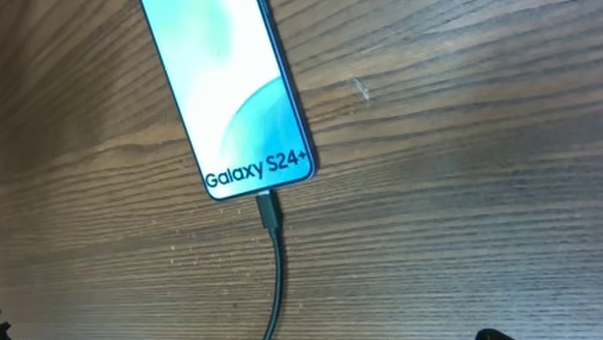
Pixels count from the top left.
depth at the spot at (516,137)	8.6 inches.
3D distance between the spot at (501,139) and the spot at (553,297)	3.2 inches.
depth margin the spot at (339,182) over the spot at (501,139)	1.3 inches.
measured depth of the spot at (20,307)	15.8 inches.
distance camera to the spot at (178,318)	12.8 inches.
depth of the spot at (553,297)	9.0 inches.
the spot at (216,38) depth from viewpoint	9.9 inches.
